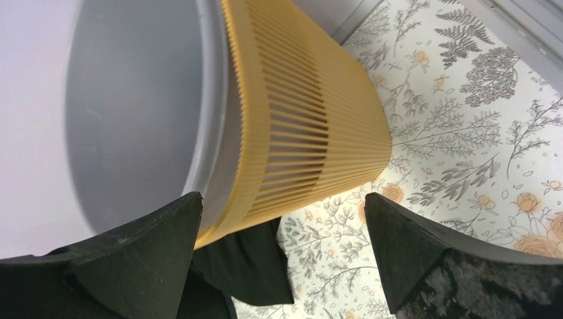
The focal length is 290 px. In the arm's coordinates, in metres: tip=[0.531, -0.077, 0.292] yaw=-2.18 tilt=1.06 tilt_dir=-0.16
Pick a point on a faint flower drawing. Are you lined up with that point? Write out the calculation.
Faint flower drawing: pixel (493, 76)
Spot straight below the gripper: (419, 181)
Gap right in the picture: about 0.081 m
Gap up in the picture: about 0.121 m
Picture right, in the arm's axes = (cos(yaw), sin(yaw)) = (cos(-2.18), sin(-2.18)) = (-0.572, -0.820)
Picture up, in the arm's axes = (-sin(yaw), cos(yaw)) = (0.820, -0.572)
Move = gap right * picture right + gap up * picture up = 0.081 * (-0.572, -0.820) + 0.121 * (0.820, -0.572) = (0.053, -0.136) m
New position = tip + move = (0.531, -0.077) + (0.053, -0.136) = (0.584, -0.213) m
Distance to move = sqrt(0.053^2 + (-0.136)^2) = 0.146 m
Lined up (within 0.02 m)? 0.146 >= 0.02, so no
